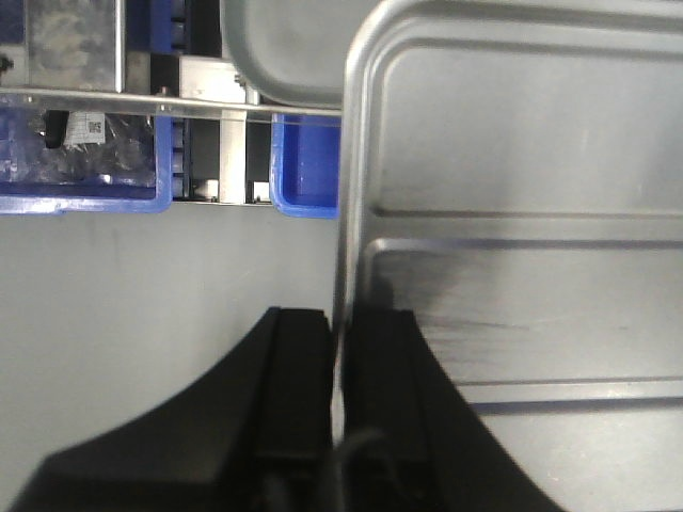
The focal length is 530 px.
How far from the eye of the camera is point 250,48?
0.22 m

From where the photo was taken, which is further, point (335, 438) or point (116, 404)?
point (116, 404)

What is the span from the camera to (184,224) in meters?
0.96

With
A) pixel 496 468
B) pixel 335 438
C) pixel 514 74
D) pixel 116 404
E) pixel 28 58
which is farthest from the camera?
pixel 116 404

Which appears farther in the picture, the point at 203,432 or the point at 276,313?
the point at 276,313

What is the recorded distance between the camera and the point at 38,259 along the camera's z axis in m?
0.94

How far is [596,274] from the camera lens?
0.14 meters

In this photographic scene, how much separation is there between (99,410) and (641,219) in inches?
42.71

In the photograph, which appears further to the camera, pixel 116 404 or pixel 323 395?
pixel 116 404

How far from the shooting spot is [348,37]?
9.21 inches

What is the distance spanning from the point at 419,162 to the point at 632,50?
0.185 feet

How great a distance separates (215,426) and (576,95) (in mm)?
110

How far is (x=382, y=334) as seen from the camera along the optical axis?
10.4cm

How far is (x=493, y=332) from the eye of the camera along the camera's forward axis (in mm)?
141

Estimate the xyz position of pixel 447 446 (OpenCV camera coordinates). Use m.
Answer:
(0.016, 0.029, 0.073)

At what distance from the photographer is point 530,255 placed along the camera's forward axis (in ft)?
0.45

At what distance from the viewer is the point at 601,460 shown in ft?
0.51

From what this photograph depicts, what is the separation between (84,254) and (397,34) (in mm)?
936

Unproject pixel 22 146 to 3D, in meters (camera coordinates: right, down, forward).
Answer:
(-0.397, -0.113, 0.697)

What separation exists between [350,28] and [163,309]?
842mm

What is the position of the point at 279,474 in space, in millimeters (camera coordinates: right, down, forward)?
(-7, 34, 75)

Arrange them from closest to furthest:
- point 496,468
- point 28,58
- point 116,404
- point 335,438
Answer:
1. point 496,468
2. point 335,438
3. point 28,58
4. point 116,404

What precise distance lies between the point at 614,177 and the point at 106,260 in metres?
0.93
